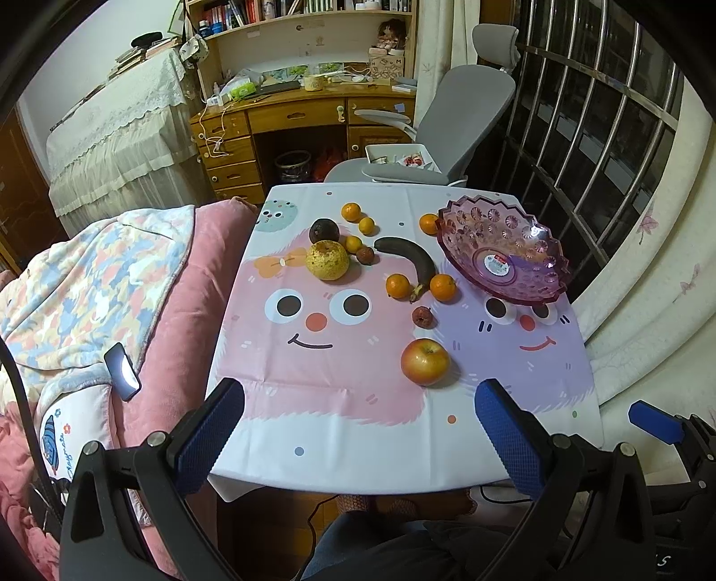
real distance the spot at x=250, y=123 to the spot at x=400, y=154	77.8 cm
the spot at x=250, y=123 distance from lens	110.0 cm
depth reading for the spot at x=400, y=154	102.0 cm
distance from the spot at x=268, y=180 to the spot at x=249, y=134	36.7 cm
